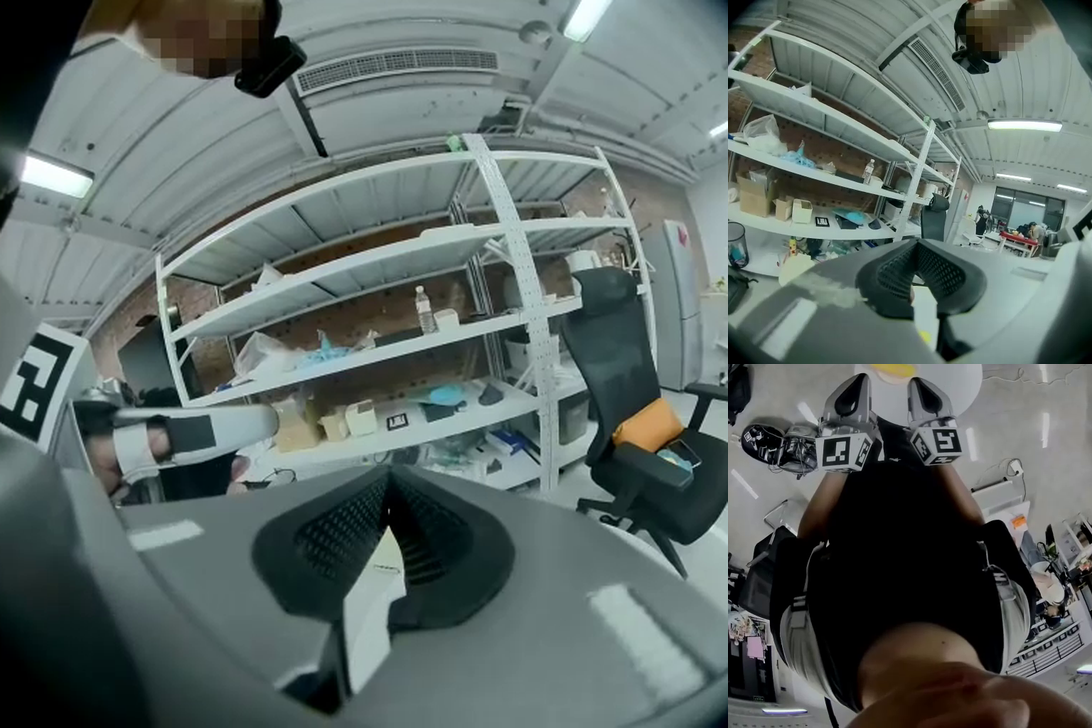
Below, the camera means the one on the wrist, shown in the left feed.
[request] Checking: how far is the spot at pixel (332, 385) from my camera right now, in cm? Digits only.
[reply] 159.9
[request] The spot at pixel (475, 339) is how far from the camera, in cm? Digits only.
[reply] 136.6
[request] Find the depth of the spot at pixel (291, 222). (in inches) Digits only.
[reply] 41.2
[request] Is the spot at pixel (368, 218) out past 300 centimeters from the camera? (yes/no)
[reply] no
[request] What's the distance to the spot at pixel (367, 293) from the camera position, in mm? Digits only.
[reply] 1466
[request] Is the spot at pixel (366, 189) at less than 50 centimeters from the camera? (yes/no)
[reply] no
